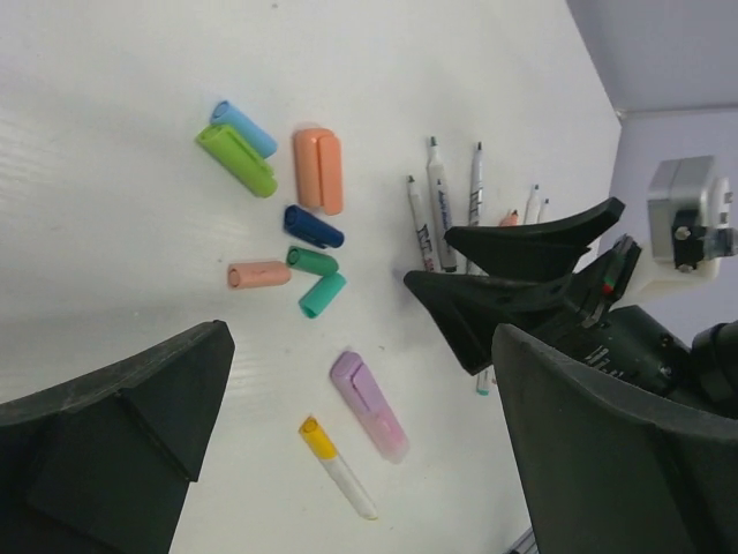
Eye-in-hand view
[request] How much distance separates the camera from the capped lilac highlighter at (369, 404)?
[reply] Approximately 11.8 in
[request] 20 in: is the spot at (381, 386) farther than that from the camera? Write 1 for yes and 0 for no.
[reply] 0
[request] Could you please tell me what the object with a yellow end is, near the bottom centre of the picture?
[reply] A capped marker pen
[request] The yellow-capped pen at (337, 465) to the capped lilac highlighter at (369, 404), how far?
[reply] Approximately 1.8 in
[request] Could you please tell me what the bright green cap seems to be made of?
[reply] Plastic
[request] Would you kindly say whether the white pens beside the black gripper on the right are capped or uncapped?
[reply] Uncapped
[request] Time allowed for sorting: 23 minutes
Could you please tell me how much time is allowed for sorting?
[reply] The time allowed for sorting is 23 minutes.
